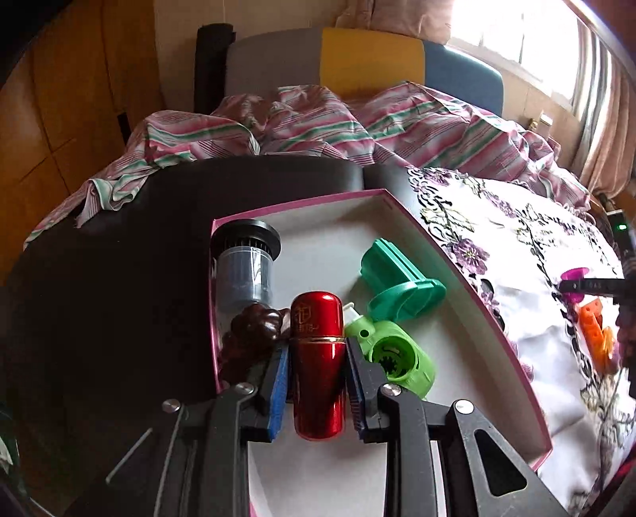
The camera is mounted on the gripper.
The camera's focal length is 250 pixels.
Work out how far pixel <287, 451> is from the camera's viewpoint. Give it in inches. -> ~4.8 inches
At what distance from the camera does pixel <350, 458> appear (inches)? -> ~4.7 inches
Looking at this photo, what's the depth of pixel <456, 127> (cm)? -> ~46.5 centimetres
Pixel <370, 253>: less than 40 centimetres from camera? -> Yep
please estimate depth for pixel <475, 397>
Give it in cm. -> ~13.8 centimetres
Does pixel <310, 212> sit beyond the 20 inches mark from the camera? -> Nope
